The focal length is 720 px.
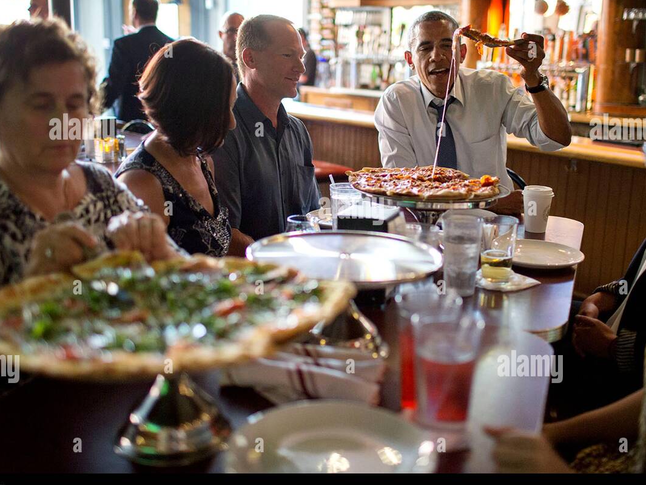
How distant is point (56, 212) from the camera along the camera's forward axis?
1621 mm

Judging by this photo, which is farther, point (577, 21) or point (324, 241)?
point (577, 21)

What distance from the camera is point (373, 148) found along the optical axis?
5947 mm

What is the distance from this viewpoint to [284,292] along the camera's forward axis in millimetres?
1288

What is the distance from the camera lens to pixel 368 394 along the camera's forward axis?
4.13 ft

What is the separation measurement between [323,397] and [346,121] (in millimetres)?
4917

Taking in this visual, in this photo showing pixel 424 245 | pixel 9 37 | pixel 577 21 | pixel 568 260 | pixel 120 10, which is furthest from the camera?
pixel 120 10

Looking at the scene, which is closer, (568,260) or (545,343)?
(545,343)

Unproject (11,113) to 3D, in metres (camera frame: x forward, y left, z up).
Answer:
(1.49, 0.64, 0.26)

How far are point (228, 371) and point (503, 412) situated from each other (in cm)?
50

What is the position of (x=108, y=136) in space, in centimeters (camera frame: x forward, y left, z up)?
(422, 125, 62)

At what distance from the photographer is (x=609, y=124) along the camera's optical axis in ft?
19.2

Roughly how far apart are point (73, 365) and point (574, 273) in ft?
5.26

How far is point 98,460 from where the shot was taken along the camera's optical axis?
113 centimetres

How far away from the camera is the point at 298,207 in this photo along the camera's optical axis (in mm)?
3166

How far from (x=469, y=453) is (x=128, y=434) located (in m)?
0.54

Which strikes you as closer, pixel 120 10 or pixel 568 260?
pixel 568 260

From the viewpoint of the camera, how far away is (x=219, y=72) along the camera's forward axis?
222 cm

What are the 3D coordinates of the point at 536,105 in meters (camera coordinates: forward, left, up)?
(3.29, -0.99, 0.63)

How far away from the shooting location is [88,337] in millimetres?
1092

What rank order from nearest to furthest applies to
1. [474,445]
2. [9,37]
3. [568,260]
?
[474,445] < [9,37] < [568,260]

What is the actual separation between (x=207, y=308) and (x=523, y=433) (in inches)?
21.7

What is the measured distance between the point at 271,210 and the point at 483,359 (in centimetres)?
197
